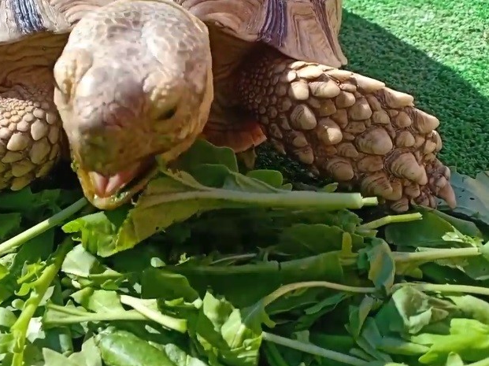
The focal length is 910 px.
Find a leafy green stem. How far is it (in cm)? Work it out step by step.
Position in the image: (269, 197)
Edges: (144, 197), (378, 200)
Size in the image = √((378 - 144)² + (200 - 197)²) = 234 px
Actual size ≈ 10.5 cm
Depth = focal length × actual size / size in the image = 910 × 10.5 / 234 = 40.8 cm
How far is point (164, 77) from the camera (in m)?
0.373
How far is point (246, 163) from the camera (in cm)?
50.5
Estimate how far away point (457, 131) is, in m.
0.564
